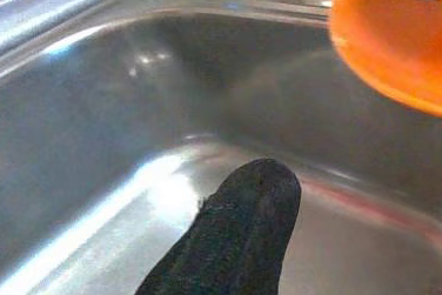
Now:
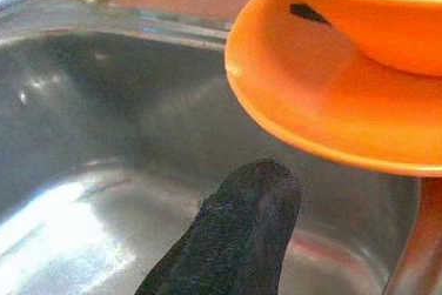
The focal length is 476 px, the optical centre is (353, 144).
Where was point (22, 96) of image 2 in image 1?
[132, 73]
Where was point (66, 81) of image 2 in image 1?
[170, 59]
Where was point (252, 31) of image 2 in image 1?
[351, 4]
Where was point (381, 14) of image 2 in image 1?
out of view
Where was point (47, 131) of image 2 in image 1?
[150, 106]
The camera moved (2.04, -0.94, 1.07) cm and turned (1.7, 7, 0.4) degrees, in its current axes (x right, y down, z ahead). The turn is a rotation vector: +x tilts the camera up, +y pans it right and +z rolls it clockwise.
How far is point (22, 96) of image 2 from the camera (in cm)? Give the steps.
In image 1: (132, 73)
Lens distortion: small
Corrected for the turn = (132, 73) rotated by (-1.7, -7, -0.4) degrees = (57, 85)
Parallax in x = 57 - 22 = 35 px
Pixels from centre = 57 - 353 = -296 px
Depth = (focal length * move right - pixels from centre * move ahead) / parallax = (476 * 2.04 - (-296) * 1.07) / 35 = (971.04 - (-316.72)) / 35 = 1287.76 / 35 = 36.8 cm
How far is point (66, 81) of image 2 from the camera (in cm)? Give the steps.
In image 1: (170, 59)
Lens distortion: small
Corrected for the turn = (170, 59) rotated by (-1.7, -7, -0.4) degrees = (100, 71)
Parallax in x = 100 - 66 = 34 px
Pixels from centre = 100 - 353 = -253 px
Depth = (focal length * move right - pixels from centre * move ahead) / parallax = (476 * 2.04 - (-253) * 1.07) / 34 = (971.04 - (-270.71)) / 34 = 1241.75 / 34 = 36.5 cm
